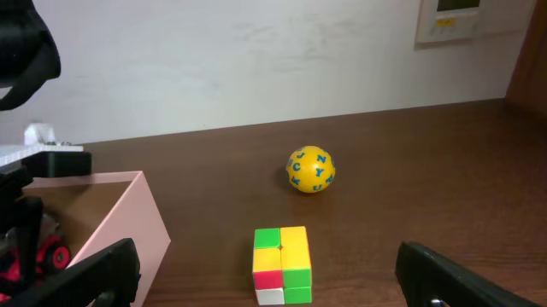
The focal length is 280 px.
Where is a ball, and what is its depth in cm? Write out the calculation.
Location: (310, 165)
Edges: (286, 169), (334, 169)
Size in pixels = 334 − 286 = 48 px
Actual size ≈ 6.3 cm
Depth = focal length × actual size / size in pixels = 280 × 6.3 / 48 = 36.8 cm
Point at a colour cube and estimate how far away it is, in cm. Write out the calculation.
Location: (282, 263)
Edges: (253, 267), (310, 264)
Size in pixels = √((310 − 253)² + (267 − 264)²) = 57 px
Actual size ≈ 4.8 cm
Depth = focal length × actual size / size in pixels = 280 × 4.8 / 57 = 23.6 cm
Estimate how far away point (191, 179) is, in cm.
45.5
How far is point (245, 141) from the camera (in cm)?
55.7
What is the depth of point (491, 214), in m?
0.33
